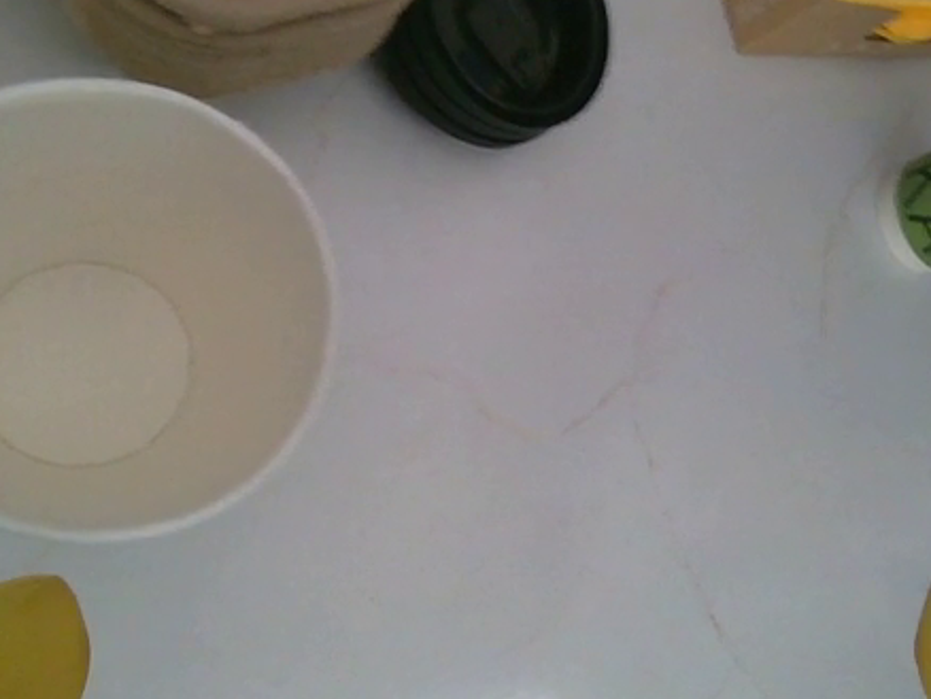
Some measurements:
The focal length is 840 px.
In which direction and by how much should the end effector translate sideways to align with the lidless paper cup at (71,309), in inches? left by 5.3 in
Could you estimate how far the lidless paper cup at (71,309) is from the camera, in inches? 10.5 in
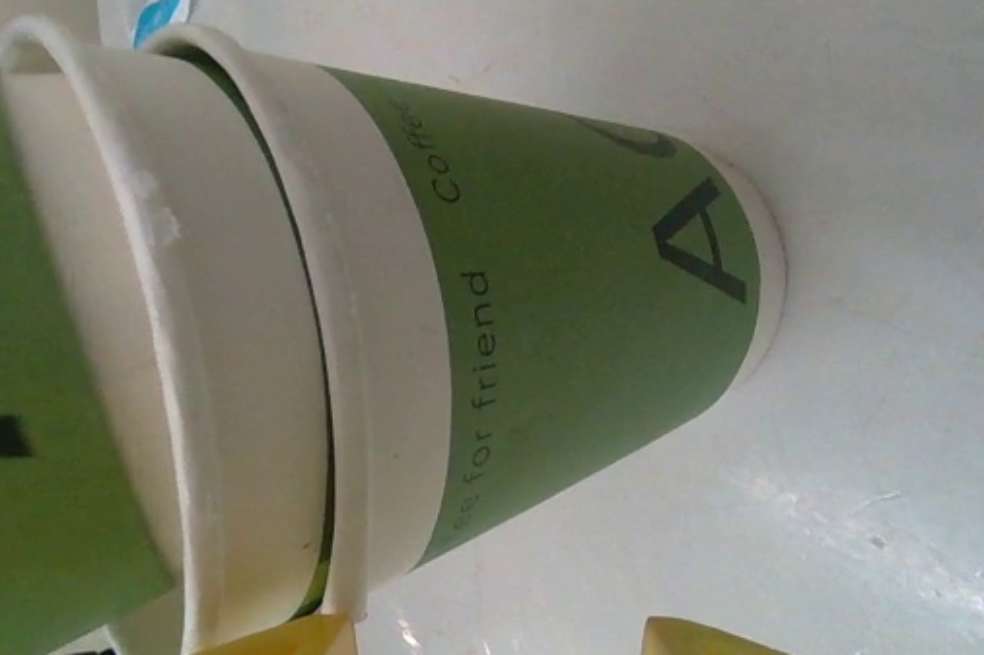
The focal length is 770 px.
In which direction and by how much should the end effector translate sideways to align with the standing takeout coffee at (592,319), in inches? right by 0.5 in
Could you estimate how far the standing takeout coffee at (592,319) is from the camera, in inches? 4.3 in
